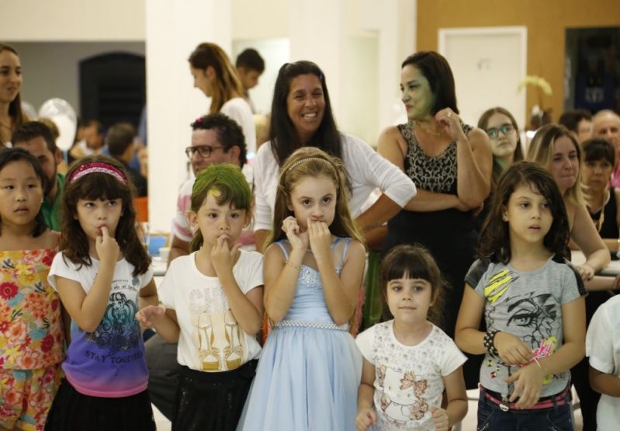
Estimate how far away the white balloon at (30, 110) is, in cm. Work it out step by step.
Edges: (21, 101), (35, 119)
Actual size ~ 19.3 cm
Apparent size = sqrt((35 - 21)**2 + (119 - 101)**2) = 23 px
Focal length ~ 910 px
Distance from the camera = focal length * actual size / apparent size = 910 * 19.3 / 23 = 763.6 cm
